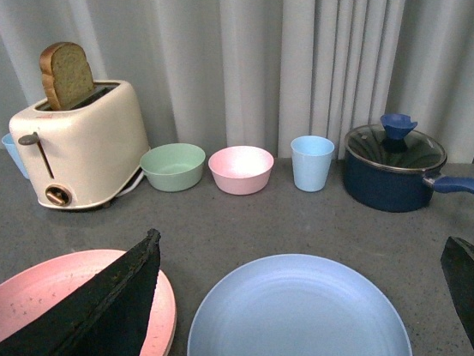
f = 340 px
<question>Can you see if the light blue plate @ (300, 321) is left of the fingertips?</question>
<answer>No.</answer>
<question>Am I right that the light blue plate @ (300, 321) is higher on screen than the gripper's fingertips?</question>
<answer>No.</answer>
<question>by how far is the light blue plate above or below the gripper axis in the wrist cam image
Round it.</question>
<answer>Down 27 cm.</answer>
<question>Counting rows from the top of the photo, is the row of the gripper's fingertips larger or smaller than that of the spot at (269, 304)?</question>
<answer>Smaller.</answer>
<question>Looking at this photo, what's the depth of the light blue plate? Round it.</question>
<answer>38 cm.</answer>
